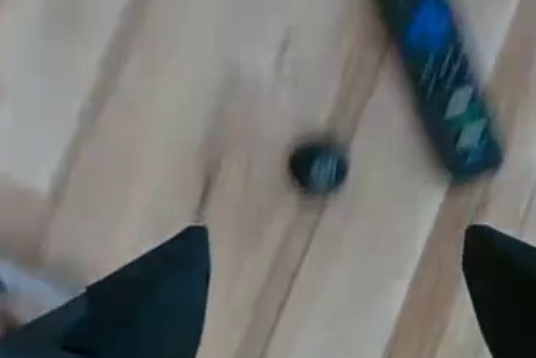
1. Would the small black cap seen at (317, 167) have a smaller row number than the dark remote in an image array where row 0 is the top?
No
2. A pointer held at the dark remote should indicate the small black cap seen at (317, 167). Which way in the image does it aim horizontally, left or right?
Left
3. A tight bounding box around the dark remote must grow to also include the small black cap seen at (317, 167). Which side edge has to be pushed outward, the left or right one?
Left
